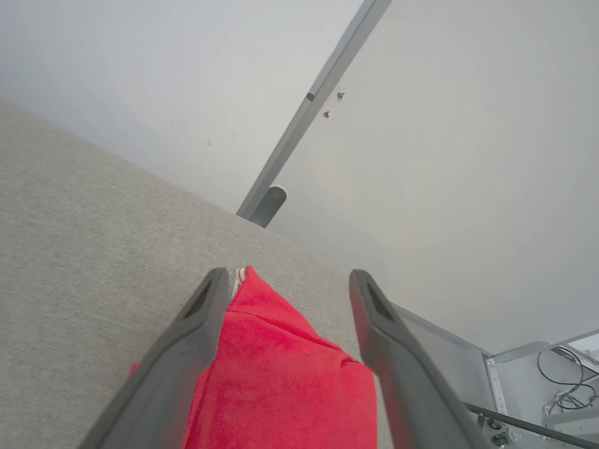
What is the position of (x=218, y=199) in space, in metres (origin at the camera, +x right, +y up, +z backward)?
(-0.159, 0.048, -0.603)

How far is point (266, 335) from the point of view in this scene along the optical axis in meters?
0.302

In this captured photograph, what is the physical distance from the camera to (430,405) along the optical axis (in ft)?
0.205

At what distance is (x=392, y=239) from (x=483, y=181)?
20.6cm

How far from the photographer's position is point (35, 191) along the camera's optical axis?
10.98 inches

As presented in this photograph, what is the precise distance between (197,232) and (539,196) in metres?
0.628

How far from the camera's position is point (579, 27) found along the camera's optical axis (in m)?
0.436

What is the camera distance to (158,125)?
0.517m

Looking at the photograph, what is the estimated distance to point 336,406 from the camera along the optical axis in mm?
283

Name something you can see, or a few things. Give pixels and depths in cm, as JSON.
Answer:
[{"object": "red garment", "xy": [285, 374], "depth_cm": 28.8}]

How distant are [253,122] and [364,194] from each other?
26.4cm

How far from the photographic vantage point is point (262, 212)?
2.046 ft

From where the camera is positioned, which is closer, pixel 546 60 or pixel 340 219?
pixel 546 60

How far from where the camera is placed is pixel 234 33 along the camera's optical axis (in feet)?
1.374

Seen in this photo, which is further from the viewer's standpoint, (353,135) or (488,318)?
(488,318)

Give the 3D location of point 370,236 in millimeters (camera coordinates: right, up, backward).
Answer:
(159, -26, -702)

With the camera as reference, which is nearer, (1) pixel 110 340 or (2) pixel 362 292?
(2) pixel 362 292

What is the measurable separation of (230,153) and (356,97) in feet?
0.740
